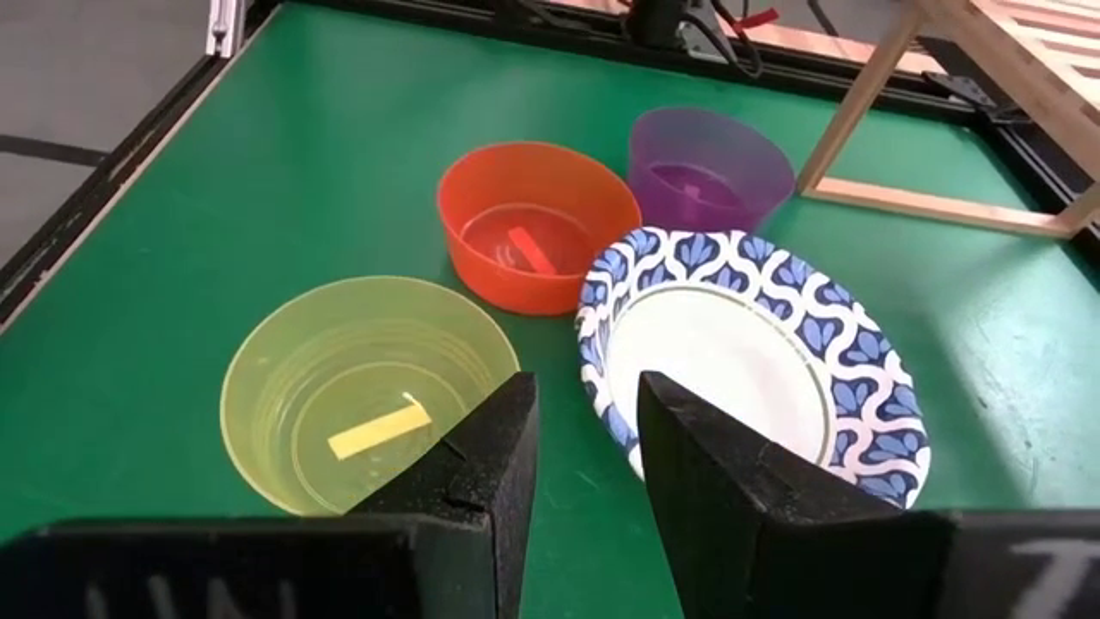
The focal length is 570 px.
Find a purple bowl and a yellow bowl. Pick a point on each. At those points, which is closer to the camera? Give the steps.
Purple bowl: at (708, 169), depth ≈ 43.6 cm
Yellow bowl: at (365, 401), depth ≈ 27.1 cm
Comparison: 27.1 < 43.6
Closer to the camera: yellow bowl
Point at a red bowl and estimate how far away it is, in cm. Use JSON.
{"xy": [525, 220], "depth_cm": 37.2}
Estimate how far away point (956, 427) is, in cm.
32.8
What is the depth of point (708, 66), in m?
0.556
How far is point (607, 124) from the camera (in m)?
0.471
